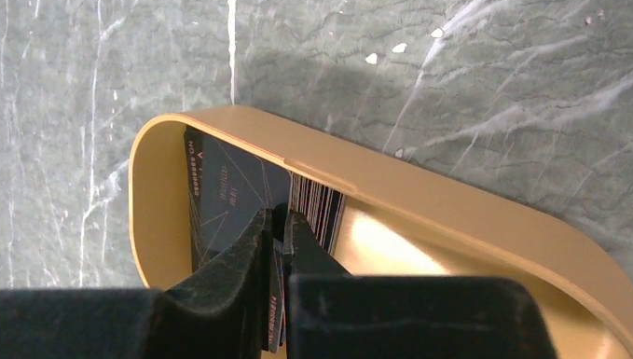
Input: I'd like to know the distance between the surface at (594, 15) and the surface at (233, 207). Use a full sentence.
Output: The real-world distance between the surface at (594, 15) and the surface at (233, 207) is approximately 14.2 cm.
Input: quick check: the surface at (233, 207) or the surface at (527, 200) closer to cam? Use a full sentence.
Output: The surface at (233, 207) and the surface at (527, 200) differ in depth, and the closer of them is the surface at (527, 200).
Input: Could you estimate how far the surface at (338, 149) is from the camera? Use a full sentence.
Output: The range from the camera to the surface at (338, 149) is 14.4 cm.
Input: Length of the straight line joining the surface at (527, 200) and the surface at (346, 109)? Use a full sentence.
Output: The surface at (527, 200) and the surface at (346, 109) are 7.0 cm apart.
